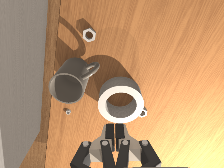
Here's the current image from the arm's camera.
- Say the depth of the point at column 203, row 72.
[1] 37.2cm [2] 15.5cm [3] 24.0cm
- [1]
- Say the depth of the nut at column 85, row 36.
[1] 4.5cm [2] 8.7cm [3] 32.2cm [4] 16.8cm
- [3]
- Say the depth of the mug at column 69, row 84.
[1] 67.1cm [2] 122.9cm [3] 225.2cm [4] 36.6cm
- [4]
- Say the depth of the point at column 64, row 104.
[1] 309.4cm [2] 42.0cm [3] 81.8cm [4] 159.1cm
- [2]
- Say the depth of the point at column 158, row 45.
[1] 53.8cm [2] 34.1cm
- [2]
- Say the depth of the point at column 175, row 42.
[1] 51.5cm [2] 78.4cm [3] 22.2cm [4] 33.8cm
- [4]
